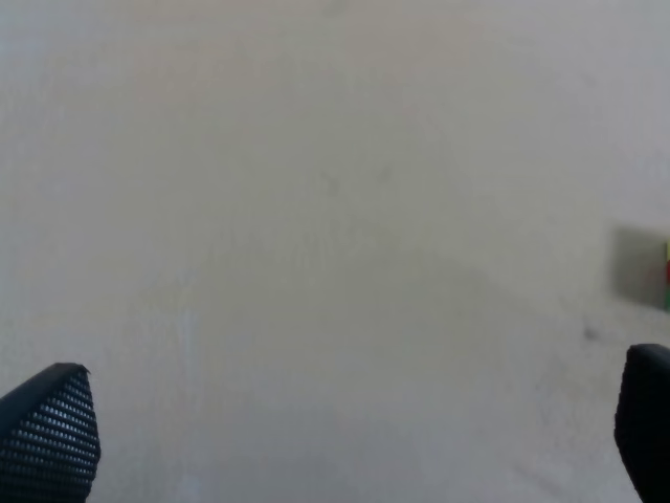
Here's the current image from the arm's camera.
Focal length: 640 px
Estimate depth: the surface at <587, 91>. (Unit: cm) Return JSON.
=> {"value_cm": 50.8}
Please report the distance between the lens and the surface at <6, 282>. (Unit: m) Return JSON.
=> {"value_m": 0.415}
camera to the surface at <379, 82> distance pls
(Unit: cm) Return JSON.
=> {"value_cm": 51.5}
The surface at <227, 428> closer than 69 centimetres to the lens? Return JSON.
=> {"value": true}
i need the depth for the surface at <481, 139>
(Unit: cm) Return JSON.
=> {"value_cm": 48.2}
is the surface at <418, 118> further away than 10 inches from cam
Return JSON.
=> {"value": true}
